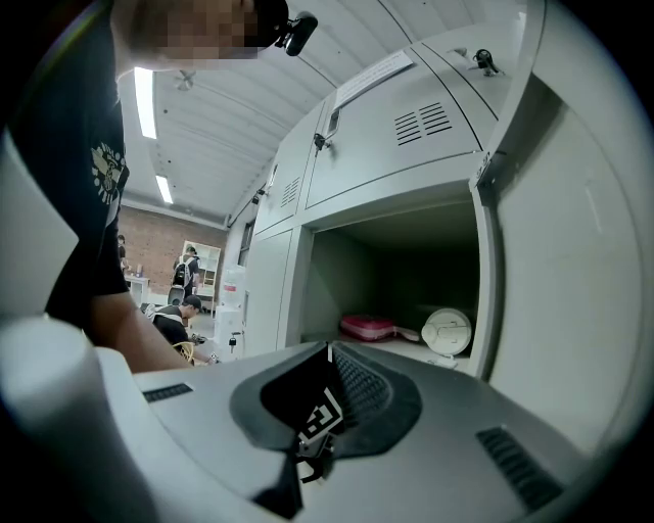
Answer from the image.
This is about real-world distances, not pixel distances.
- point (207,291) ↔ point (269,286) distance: 4861 mm
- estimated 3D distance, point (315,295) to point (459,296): 373 mm
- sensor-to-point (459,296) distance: 333 mm
